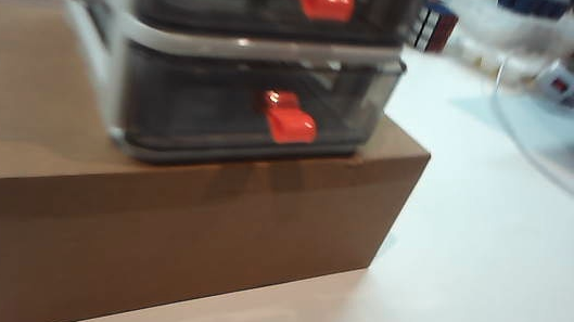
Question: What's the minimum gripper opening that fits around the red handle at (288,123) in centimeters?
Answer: 2.1 cm

